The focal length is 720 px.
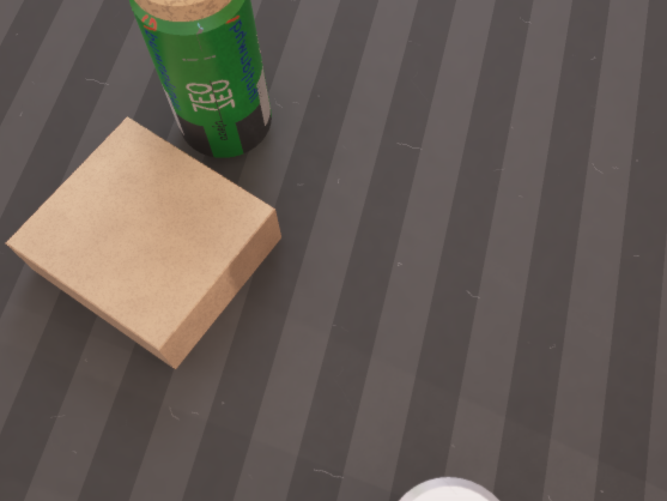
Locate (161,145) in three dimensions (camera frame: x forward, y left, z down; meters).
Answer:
(0.462, 0.107, -0.065)

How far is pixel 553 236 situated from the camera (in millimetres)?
472

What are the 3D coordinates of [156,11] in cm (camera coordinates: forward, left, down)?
(38.2, 9.0, -12.1)

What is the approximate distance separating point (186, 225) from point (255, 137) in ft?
0.293

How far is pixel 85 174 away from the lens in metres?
0.455

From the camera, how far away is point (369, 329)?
0.449 m

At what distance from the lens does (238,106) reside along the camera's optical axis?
0.454 m

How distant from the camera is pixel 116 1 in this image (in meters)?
0.565

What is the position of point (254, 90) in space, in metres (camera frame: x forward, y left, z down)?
(0.457, 0.048, -0.098)

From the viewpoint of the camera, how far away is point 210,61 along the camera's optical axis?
0.411m

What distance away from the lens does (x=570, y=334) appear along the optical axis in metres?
0.443

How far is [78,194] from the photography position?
449 mm

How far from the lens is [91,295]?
1.381ft
